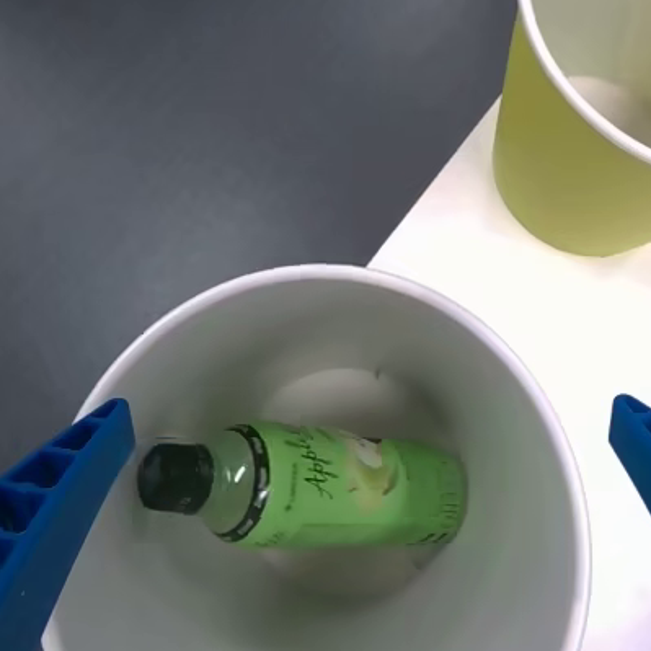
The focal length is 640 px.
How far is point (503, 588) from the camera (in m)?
0.305
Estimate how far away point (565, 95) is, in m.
0.291
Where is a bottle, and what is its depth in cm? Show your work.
Pixel: (260, 485)
Edge pixels: (301, 428), (301, 547)
Apparent size = 547 − 428 = 119 px
Physical size ≈ 5.9 cm
Distance = focal length × physical size ÷ apparent size = 640 × 5.9 ÷ 119 = 31.7 cm
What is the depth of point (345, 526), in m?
0.341
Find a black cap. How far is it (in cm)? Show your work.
Pixel: (165, 478)
Edge pixels: (137, 475), (212, 480)
Apparent size = √((212 − 137)² + (480 − 475)²) = 75 px
Physical size ≈ 3.4 cm
Distance = focal length × physical size ÷ apparent size = 640 × 3.4 ÷ 75 = 29.0 cm
